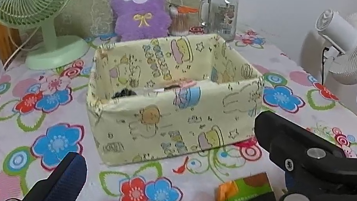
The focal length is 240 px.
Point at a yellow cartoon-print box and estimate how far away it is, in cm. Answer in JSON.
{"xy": [174, 118], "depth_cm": 25.1}
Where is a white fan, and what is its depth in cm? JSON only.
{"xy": [355, 46], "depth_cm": 67.2}
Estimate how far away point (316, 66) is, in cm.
95.9
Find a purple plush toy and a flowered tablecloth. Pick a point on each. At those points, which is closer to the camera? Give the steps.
Purple plush toy: at (139, 6), depth ≈ 54.7 cm
Flowered tablecloth: at (42, 148), depth ≈ 29.1 cm
Compare the depths: 29.1 < 54.7
Answer: flowered tablecloth
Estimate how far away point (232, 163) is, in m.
0.285
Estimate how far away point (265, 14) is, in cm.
77.0
